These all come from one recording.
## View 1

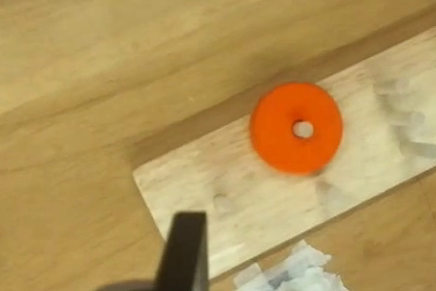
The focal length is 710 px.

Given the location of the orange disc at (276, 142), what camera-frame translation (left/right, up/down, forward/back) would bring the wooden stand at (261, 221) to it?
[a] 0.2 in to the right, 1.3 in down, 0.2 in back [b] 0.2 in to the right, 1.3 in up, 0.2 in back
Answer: b
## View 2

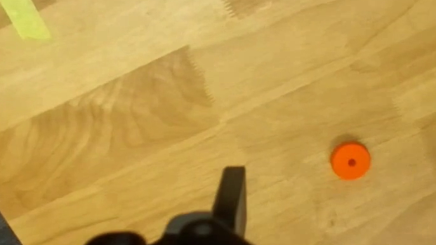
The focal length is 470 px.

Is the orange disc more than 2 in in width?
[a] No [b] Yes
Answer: a
